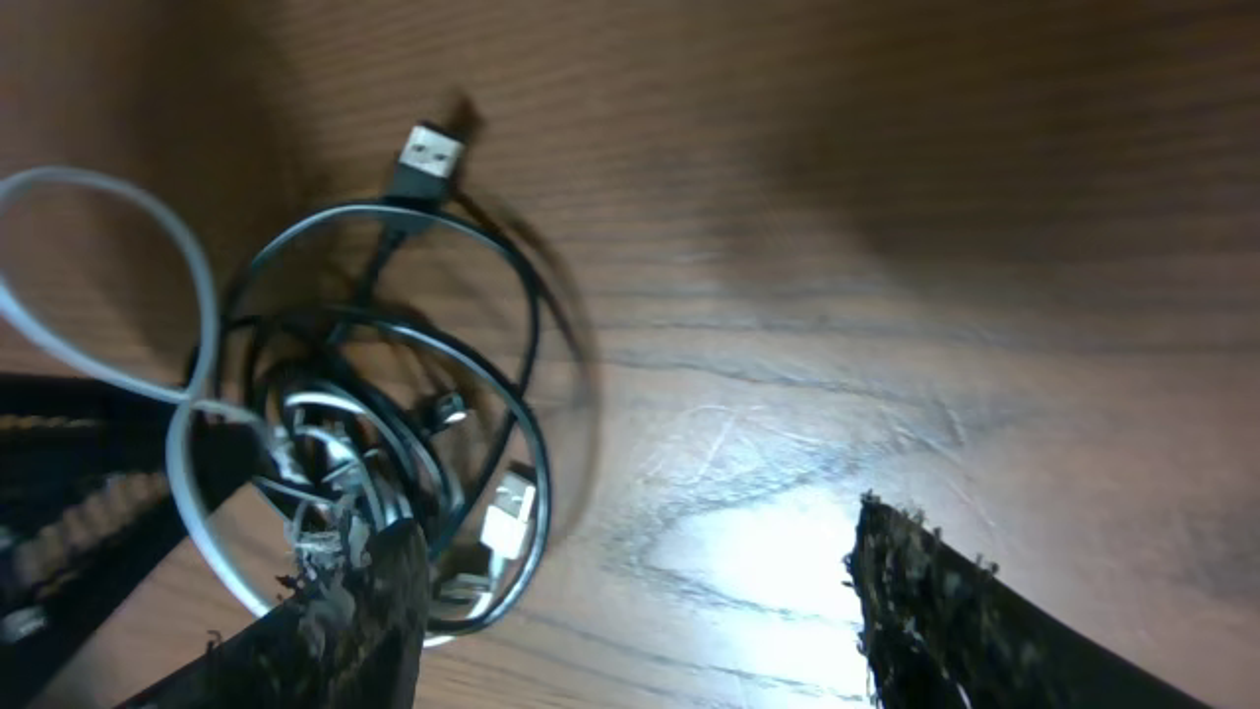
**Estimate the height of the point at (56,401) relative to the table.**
Around 55 mm

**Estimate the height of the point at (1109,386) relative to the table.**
Around 0 mm

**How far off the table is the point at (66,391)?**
Around 51 mm

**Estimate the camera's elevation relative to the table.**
Around 158 mm

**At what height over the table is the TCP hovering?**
Around 79 mm

